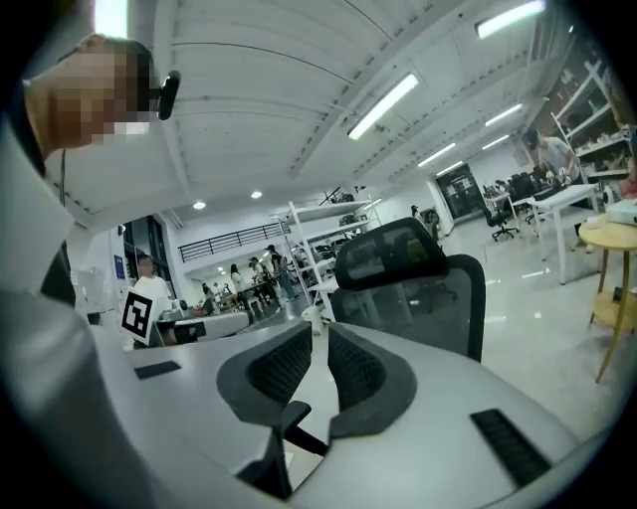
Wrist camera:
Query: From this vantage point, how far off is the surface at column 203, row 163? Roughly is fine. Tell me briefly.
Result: The surface at column 203, row 163 lies at roughly 171 cm from the camera.
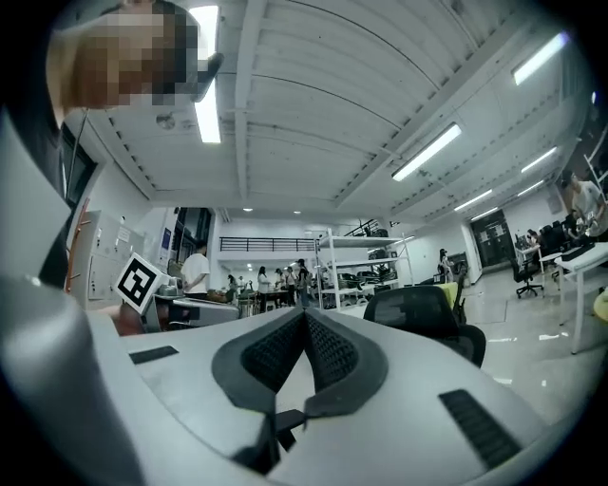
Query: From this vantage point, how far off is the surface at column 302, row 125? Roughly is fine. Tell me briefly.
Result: The surface at column 302, row 125 lies at roughly 150 cm from the camera.
